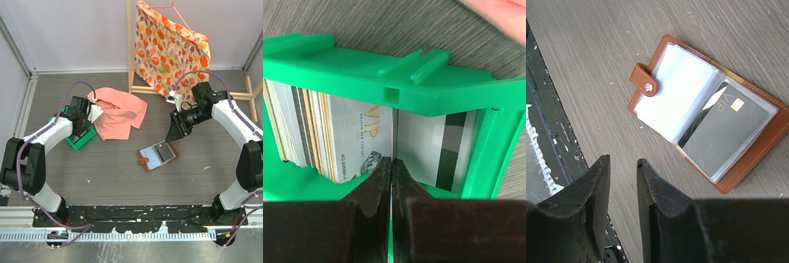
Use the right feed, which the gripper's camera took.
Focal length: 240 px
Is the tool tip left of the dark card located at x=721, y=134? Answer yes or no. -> Yes.
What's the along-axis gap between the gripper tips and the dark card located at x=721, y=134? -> ~7.0 cm.
